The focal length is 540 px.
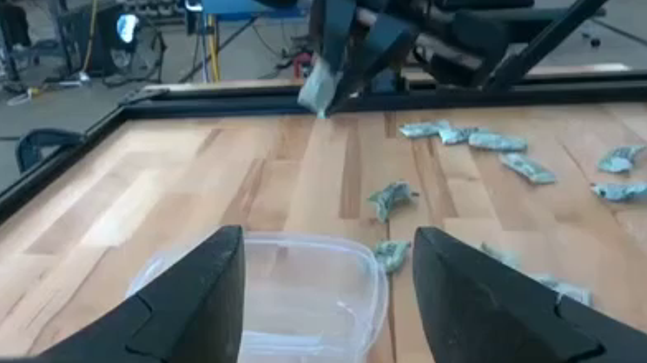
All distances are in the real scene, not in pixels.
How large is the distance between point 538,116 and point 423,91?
0.133 metres

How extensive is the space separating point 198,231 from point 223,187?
8.0 cm

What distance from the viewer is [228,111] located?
2.222 feet

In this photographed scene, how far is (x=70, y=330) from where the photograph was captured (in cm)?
32.7

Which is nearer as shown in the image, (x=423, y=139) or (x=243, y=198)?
(x=243, y=198)

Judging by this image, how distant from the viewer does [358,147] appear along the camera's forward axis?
0.554 m

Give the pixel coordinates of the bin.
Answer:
[286, 304]

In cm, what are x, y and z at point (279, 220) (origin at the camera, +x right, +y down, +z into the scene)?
(-3.6, 3.1, 43.4)

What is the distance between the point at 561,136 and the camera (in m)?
0.545

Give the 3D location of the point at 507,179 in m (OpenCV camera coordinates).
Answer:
(0.157, -0.003, 0.474)

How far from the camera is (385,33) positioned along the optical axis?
1.143 feet

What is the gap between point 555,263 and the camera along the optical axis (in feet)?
1.194

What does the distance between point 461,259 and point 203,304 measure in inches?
1.71

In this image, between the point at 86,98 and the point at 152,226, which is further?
the point at 86,98

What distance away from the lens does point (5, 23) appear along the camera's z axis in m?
3.521

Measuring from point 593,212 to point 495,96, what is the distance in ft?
0.873

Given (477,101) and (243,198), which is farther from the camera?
(477,101)

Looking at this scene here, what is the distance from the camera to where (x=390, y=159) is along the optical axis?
1.722 ft
